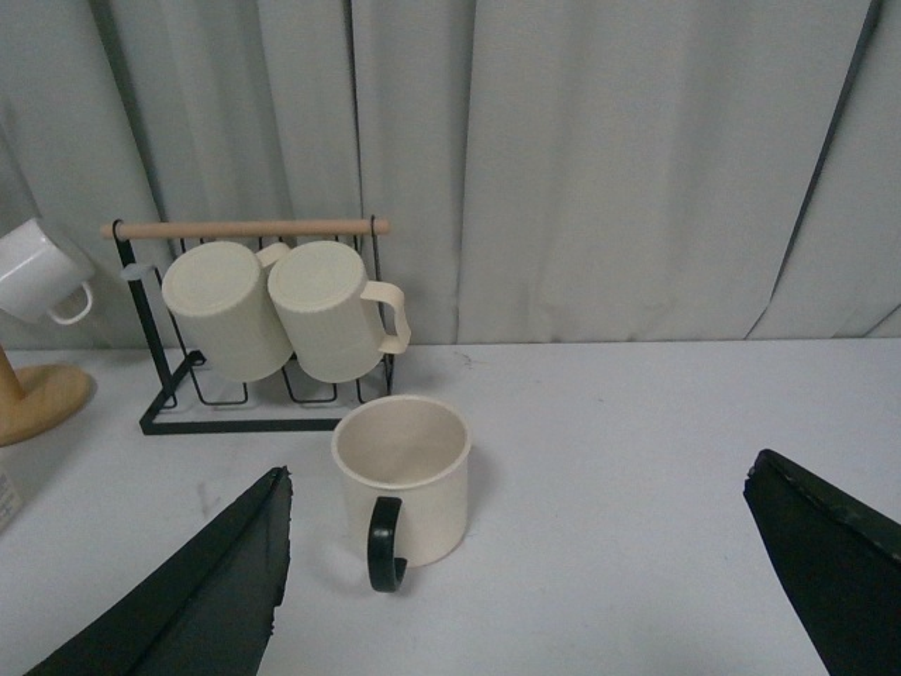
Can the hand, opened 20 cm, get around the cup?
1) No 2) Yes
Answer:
2
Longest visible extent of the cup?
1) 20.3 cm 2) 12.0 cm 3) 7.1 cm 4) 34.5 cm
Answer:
2
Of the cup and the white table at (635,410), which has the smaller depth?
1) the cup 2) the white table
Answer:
1
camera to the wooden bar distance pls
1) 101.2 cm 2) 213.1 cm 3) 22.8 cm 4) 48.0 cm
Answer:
4
